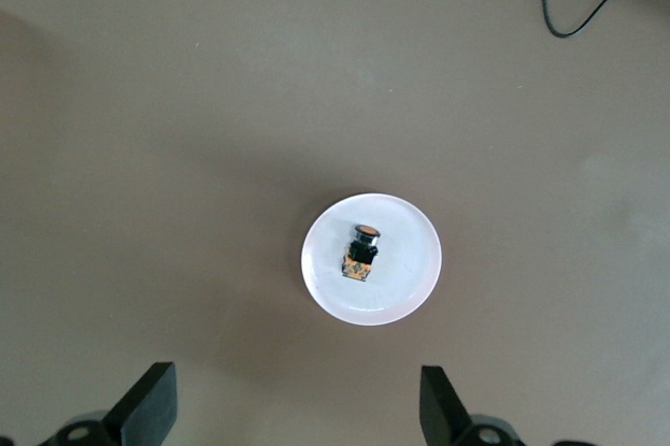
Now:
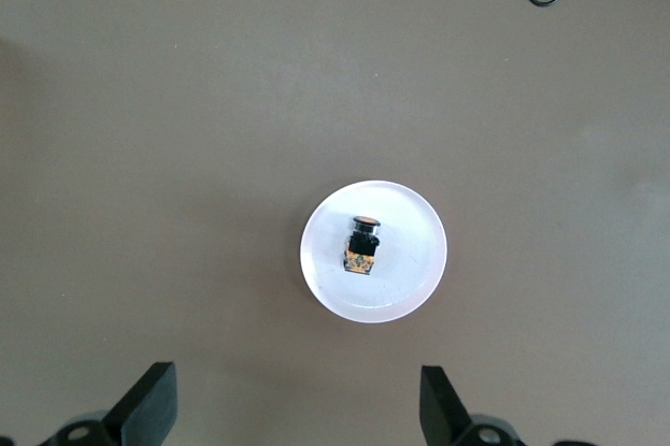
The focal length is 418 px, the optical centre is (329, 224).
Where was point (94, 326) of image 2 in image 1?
[101, 304]
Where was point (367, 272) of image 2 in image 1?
[363, 279]
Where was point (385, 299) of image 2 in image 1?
[378, 303]
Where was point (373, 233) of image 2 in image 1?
[373, 244]
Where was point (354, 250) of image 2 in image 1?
[353, 258]
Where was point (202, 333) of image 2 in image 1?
[203, 319]
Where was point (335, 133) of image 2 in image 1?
[345, 144]
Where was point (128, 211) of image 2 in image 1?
[140, 200]
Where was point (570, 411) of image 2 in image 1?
[540, 419]
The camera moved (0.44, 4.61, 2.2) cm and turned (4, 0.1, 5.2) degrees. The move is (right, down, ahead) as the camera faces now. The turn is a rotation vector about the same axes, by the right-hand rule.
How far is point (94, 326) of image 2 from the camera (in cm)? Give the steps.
Same point in image 1: (101, 304)
Lens distortion: small
Without the rotation = (101, 304) rotated by (-4, -0.1, -5.2) degrees = (106, 356)
Shift in y = 356 - 326 = 30 px
Pixels from centre = 356 - 224 = 132 px
Depth = (focal length × move down - pixels from centre × move ahead) / shift = (418 × 4.61 - 132 × 2.2) / 30 = (1926.98 - 290.4) / 30 = 1636.58 / 30 = 54.6 cm
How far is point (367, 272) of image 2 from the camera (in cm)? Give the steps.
Same point in image 1: (363, 279)
Lens distortion: small
Without the rotation = (363, 279) rotated by (-4, -0.1, -5.2) degrees = (369, 306)
Shift in y = 306 - 272 = 34 px
Pixels from centre = 306 - 224 = 82 px
Depth = (focal length × move down - pixels from centre × move ahead) / shift = (418 × 4.61 - 82 × 2.2) / 34 = (1926.98 - 180.4) / 34 = 1746.58 / 34 = 51.4 cm
